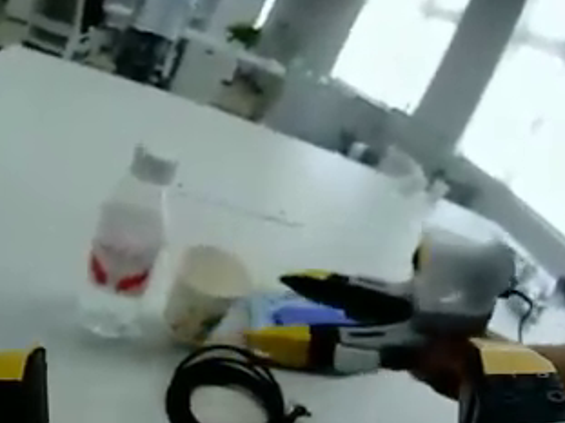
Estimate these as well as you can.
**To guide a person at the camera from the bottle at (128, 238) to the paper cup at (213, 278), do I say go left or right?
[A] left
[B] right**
B

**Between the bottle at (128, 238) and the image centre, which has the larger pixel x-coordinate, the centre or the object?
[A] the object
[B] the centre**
B

